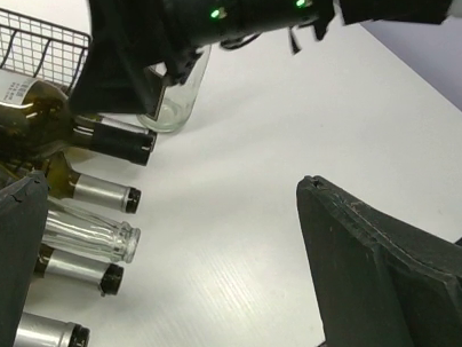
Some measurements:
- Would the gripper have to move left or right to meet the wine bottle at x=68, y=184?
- Left
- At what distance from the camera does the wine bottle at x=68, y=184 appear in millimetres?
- 475 mm
